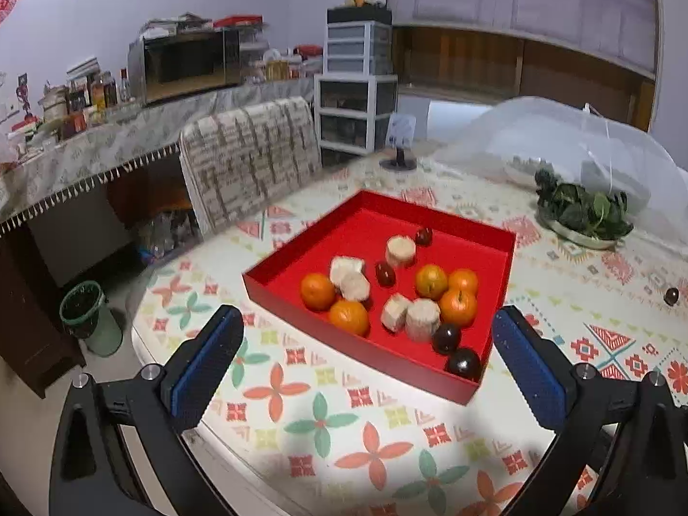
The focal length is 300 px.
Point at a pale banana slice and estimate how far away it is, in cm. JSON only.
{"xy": [401, 250], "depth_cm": 33.0}
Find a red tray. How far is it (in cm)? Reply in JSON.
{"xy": [359, 230], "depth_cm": 40.1}
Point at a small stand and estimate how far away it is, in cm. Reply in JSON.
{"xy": [399, 165], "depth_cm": 63.7}
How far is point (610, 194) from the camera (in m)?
0.42
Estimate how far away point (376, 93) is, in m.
1.42
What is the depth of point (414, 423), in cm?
18.1
